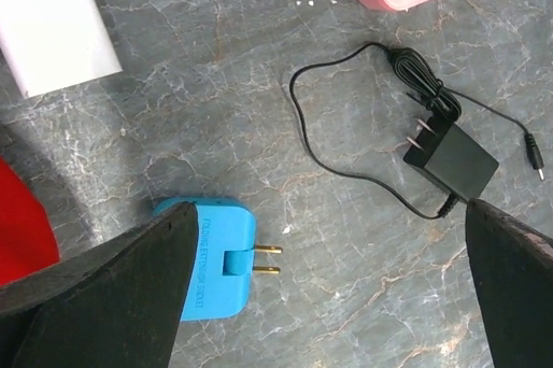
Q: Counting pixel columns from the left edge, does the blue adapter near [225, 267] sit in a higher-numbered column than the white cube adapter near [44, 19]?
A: yes
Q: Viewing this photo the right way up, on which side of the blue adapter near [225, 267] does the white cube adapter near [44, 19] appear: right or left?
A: left
